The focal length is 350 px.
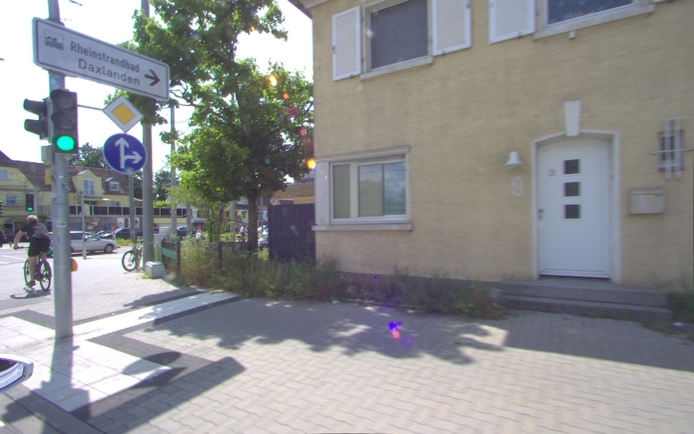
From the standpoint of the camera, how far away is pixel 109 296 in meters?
7.30

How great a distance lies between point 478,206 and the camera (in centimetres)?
615

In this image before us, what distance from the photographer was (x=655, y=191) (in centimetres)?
486

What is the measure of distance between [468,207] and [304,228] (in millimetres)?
3816

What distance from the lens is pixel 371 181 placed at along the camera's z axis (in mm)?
7437

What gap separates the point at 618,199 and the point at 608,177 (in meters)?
0.47

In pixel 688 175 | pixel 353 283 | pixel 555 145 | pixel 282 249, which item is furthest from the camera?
pixel 282 249

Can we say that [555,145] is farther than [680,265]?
Yes

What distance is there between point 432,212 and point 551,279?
2202mm

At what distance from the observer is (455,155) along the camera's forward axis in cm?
631

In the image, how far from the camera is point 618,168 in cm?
518

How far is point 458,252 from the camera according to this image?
6305 mm

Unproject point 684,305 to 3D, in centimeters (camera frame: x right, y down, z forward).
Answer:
(452, 106, 476)

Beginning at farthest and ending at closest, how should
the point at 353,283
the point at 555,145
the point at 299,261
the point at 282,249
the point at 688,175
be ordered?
the point at 282,249, the point at 299,261, the point at 353,283, the point at 555,145, the point at 688,175

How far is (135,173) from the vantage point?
219 inches

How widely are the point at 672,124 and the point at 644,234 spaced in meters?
1.47

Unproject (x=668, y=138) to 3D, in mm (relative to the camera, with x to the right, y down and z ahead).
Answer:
(4545, -1157, 5024)

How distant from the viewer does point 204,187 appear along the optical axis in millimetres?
10389

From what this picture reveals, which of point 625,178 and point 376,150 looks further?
point 376,150

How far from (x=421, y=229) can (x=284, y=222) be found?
3505 millimetres

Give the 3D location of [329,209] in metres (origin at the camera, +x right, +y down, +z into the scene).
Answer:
(-0.38, -0.29, 7.65)

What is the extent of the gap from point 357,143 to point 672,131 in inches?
192
